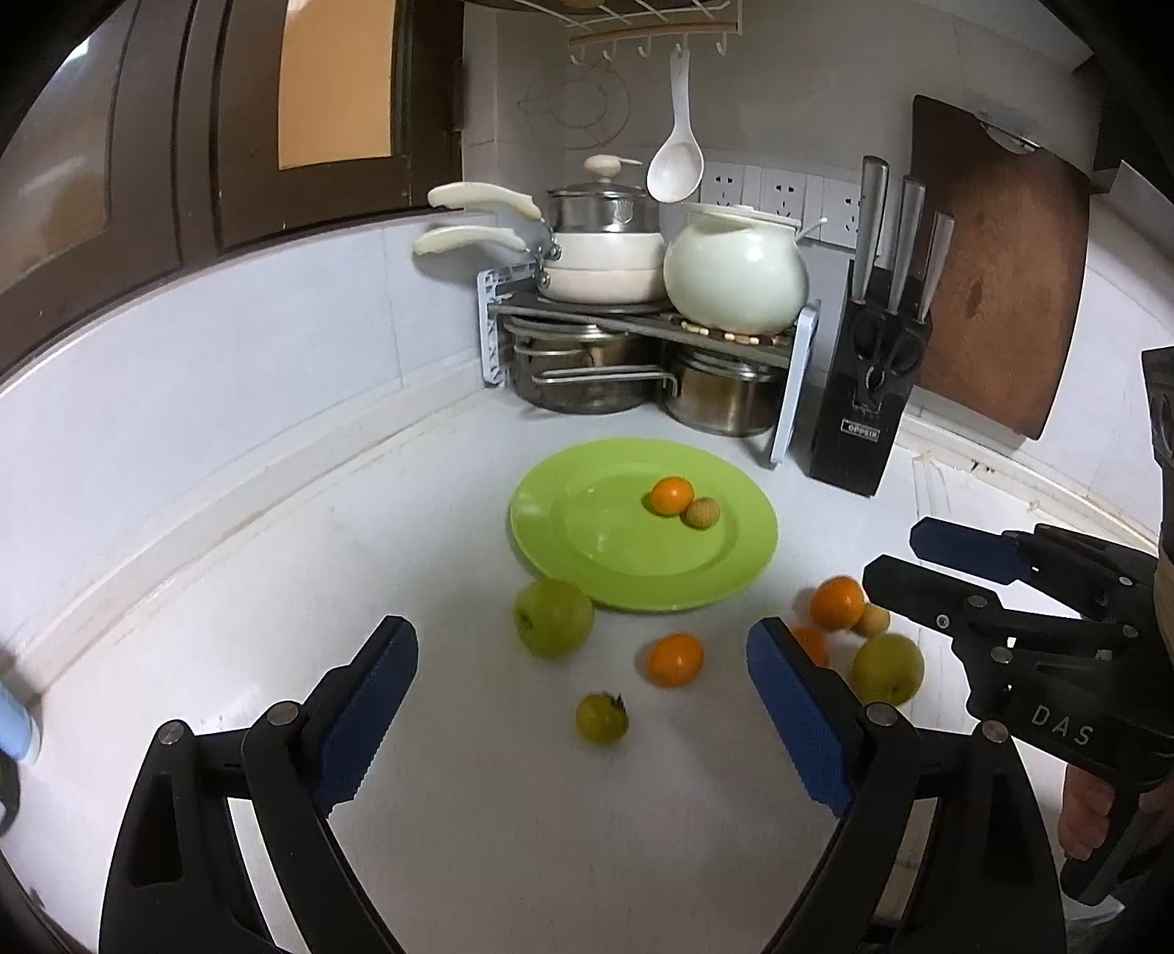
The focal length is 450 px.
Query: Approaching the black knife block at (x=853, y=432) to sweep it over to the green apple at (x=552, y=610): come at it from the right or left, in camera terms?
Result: right
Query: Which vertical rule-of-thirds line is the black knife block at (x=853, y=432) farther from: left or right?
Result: left
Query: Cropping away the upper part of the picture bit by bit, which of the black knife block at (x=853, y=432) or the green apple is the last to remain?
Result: the green apple
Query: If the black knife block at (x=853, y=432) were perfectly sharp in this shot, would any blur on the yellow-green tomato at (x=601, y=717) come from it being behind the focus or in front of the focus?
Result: in front of the focus
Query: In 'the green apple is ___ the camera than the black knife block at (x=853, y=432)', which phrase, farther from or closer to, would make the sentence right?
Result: closer to
